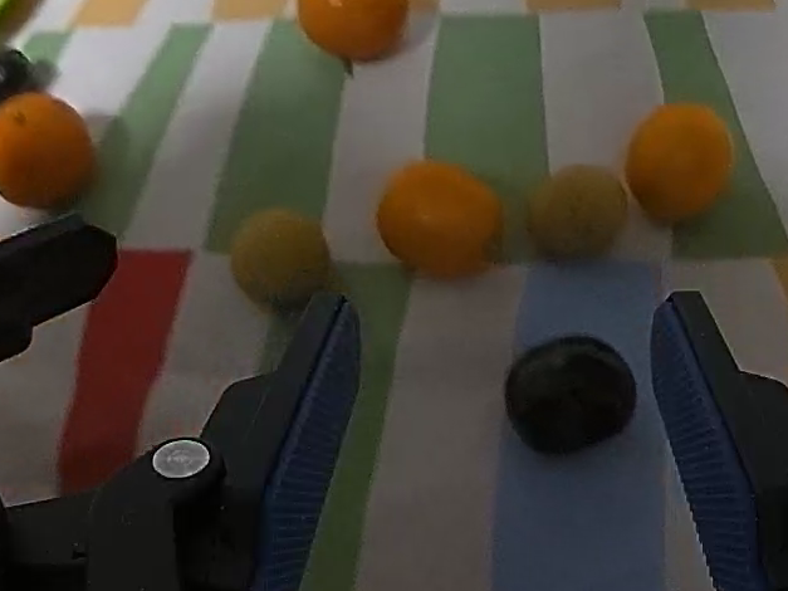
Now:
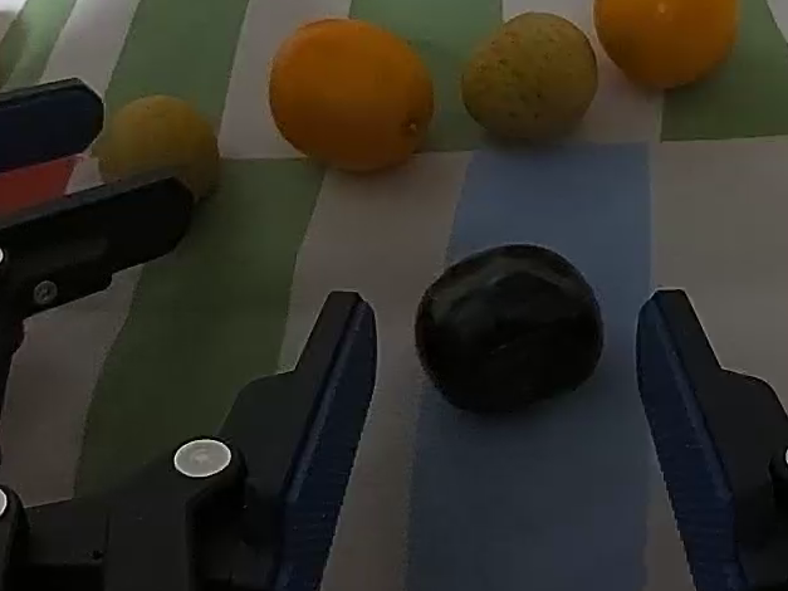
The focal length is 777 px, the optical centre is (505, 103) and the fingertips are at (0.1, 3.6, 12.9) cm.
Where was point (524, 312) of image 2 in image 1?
[586, 380]
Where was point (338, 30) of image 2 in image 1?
[430, 169]
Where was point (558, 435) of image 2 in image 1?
[602, 471]
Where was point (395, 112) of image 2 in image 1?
[476, 233]
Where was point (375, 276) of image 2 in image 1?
[459, 356]
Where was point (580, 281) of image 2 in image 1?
[619, 358]
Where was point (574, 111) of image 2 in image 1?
[609, 238]
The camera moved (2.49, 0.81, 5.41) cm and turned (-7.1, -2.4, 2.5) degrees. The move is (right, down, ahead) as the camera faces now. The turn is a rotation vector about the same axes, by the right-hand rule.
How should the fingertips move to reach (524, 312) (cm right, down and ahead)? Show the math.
In image 1: (586, 380)
Lens distortion: small
Corrected for the turn = (586, 380) rotated by (7.1, 2.4, -2.5) degrees = (625, 272)
Disparity in x = 625 - 524 = 101 px
Pixels from centre = 625 - 505 = 120 px
Depth = (focal length × move right - pixels from centre × move ahead) / disparity = (777 × 2.49 - 120 × 5.41) / 101 = (1934.73 - 649.2) / 101 = 1285.53 / 101 = 12.7 cm
Right of the camera = (x - centre x) × depth / focal length = (524 - 505) × 12.7 / 777 = 0.3 cm
Down from the camera = (y - centre y) × depth / focal length = (312 - 103) × 12.7 / 777 = 3.4 cm
Offset = (right, down, depth) - fingertips = (0.3, 3.4, 12.7) - (0.1, 3.6, 12.9) = (0.2, -0.2, -0.2) cm
Between the fingers? yes
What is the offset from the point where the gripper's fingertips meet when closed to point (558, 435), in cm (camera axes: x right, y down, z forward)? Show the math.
In image 1: (602, 471)
Lens distortion: too large to triangulate
Estimated depth ≈ 12.7 cm
Right of the camera ≈ 0.9 cm
Down from the camera ≈ 5.8 cm
Offset = (right, down, depth) - fingertips = (0.9, 5.8, 12.7) - (0.1, 3.6, 12.9) = (0.8, 2.2, -0.2) cm
Between the fingers? no
